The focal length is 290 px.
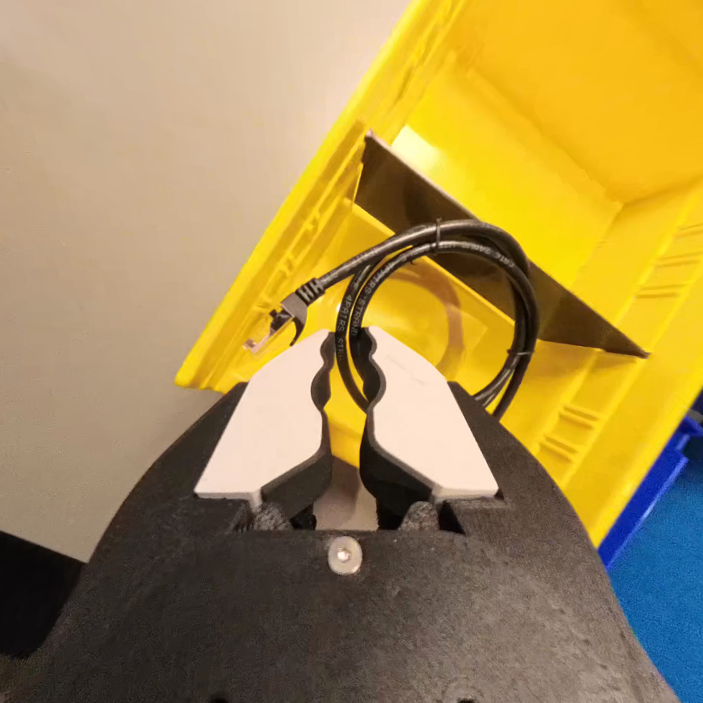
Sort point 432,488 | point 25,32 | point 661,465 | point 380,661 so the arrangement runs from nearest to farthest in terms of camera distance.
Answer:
1. point 380,661
2. point 432,488
3. point 25,32
4. point 661,465

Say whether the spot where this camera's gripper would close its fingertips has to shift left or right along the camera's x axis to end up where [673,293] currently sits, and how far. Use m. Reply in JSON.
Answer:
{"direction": "right", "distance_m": 0.194}

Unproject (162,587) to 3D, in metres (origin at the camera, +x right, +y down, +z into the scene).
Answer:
(-0.030, 0.037, 0.046)

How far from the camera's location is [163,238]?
199 millimetres

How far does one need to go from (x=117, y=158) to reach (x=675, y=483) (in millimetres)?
658

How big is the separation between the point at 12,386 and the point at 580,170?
0.44 m

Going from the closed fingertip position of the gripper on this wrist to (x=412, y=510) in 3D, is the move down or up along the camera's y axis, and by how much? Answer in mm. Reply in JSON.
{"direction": "down", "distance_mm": 41}

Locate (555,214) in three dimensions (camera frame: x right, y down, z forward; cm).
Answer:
(16.3, -10.9, 23.6)

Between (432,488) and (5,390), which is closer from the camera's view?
(432,488)

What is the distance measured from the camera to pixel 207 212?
0.20 meters

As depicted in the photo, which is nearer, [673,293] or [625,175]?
[673,293]

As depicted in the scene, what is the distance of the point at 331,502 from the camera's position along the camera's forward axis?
0.24 metres

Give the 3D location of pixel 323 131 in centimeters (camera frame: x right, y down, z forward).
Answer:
(-1.9, -15.4, 20.7)

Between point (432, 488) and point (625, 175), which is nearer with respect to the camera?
point (432, 488)

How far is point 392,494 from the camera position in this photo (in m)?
0.07

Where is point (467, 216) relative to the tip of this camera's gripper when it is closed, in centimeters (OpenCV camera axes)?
(5.8, -5.8, 0.1)

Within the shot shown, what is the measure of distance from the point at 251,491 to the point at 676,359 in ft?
0.72

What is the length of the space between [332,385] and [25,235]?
0.717 feet

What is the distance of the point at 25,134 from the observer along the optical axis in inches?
7.10

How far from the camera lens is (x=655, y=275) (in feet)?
0.63

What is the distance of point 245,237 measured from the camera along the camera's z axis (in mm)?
207

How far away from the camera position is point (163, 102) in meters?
0.19

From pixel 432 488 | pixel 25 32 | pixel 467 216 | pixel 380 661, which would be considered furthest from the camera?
pixel 25 32

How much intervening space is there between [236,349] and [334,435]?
0.08 metres

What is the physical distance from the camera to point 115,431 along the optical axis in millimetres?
207

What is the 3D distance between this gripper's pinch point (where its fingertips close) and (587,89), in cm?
22.6

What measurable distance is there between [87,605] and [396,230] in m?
0.22
